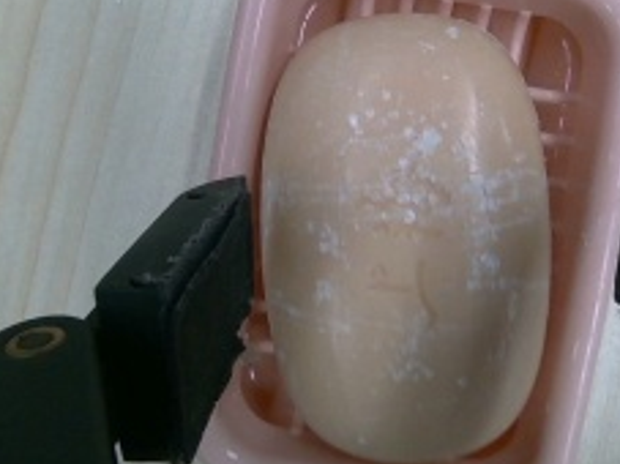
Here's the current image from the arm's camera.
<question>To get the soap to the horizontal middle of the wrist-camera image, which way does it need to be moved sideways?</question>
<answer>left</answer>
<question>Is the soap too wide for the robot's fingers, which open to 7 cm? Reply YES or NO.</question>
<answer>NO</answer>
